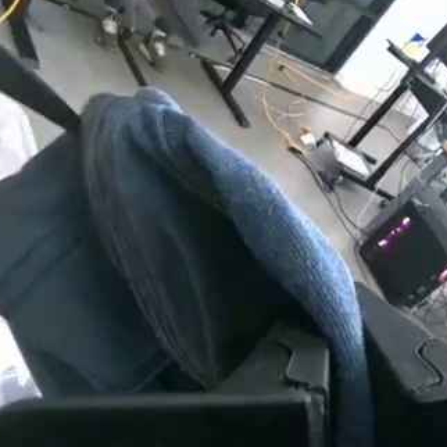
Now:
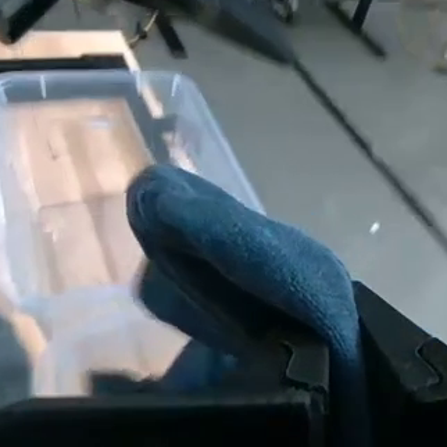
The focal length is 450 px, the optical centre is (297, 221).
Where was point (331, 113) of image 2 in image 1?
hidden
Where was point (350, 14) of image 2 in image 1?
[222, 79]
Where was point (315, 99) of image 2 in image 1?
hidden
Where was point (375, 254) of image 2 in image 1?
hidden
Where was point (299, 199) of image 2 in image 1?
hidden
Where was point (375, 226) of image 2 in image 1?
hidden
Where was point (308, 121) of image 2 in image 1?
hidden
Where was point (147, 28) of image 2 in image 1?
out of view
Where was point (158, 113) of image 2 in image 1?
out of view
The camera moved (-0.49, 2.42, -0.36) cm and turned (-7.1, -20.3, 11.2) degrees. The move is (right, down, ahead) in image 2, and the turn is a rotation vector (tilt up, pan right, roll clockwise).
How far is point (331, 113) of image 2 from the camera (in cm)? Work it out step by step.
Match in image 1: hidden, so can't triangulate
Depth ≈ 239.3 cm
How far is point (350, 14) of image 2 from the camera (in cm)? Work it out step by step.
Match in image 1: (222, 79)
Lens distortion: small
Without the rotation = (222, 79) rotated by (7.1, 20.3, -11.2) degrees = (349, 18)
Disparity in y = 18 − 14 = 4 px, too small to triangulate
Depth ≈ 333.6 cm
